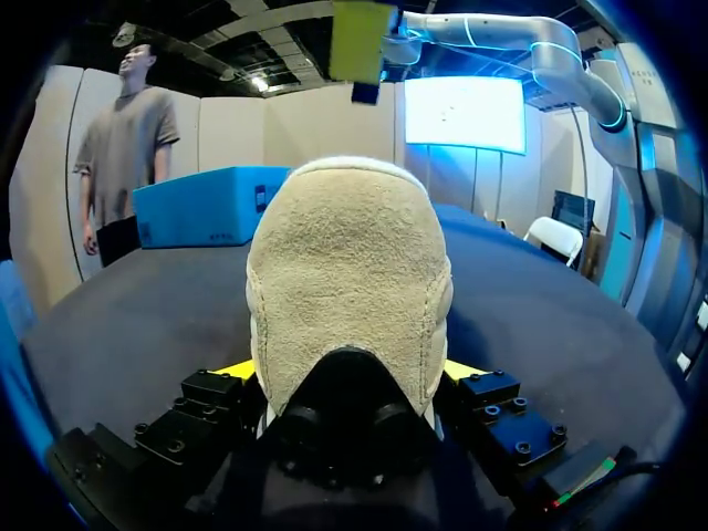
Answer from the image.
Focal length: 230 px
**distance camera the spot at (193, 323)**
About 175 millimeters.

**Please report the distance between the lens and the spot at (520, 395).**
About 108 millimeters.

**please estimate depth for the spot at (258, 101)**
About 2069 millimeters.

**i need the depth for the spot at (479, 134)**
About 1414 millimeters.

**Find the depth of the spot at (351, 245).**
About 74 millimeters.

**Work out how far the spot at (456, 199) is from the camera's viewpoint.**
About 2028 millimeters.

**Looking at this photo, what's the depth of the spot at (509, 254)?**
About 367 millimeters.

